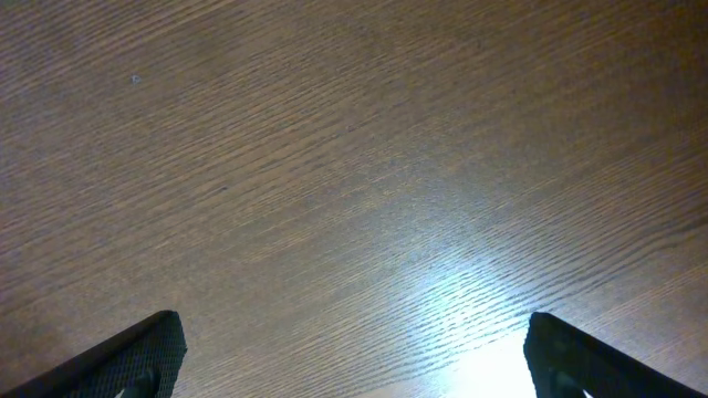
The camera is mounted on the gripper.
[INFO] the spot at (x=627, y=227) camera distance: 262 millimeters
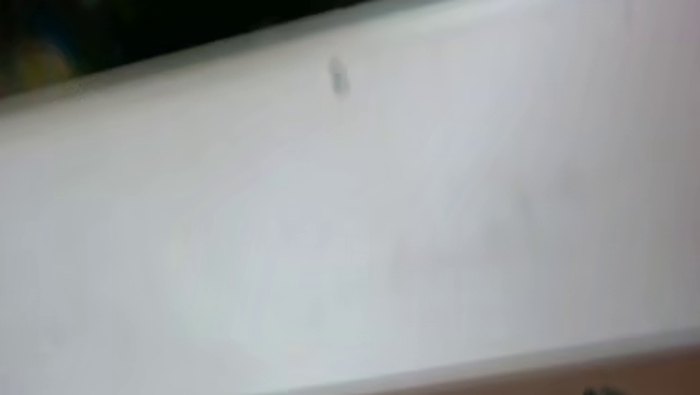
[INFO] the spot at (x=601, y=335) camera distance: 647 millimeters
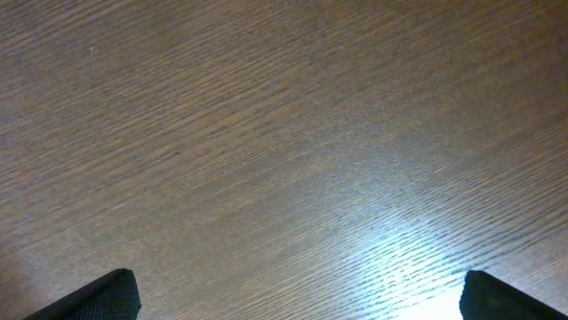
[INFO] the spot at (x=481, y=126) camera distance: 237 millimeters
